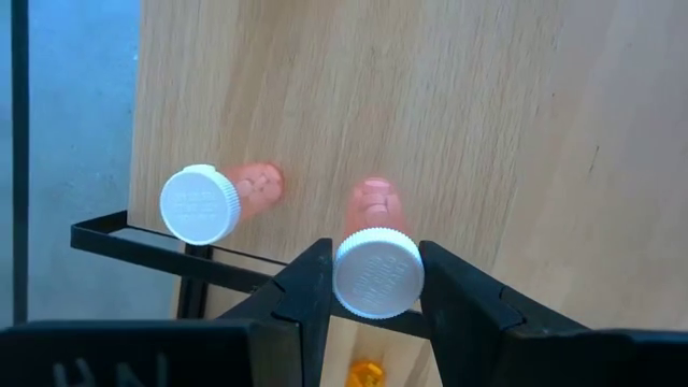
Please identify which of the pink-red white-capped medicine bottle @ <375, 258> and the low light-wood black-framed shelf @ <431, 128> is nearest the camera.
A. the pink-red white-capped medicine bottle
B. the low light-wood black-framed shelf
A
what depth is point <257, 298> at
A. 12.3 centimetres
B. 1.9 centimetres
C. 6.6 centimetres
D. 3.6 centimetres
C
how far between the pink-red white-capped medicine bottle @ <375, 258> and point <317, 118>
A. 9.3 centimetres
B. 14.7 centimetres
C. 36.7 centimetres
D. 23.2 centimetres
A
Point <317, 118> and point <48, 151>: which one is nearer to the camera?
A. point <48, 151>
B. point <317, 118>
B
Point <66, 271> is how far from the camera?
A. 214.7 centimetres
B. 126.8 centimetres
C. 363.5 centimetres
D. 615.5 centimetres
B
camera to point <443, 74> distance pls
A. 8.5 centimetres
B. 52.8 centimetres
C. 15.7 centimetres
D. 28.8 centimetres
C
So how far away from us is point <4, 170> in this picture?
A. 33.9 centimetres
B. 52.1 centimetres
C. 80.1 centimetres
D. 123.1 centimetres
D
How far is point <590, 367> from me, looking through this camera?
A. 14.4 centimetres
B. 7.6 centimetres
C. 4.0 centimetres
C
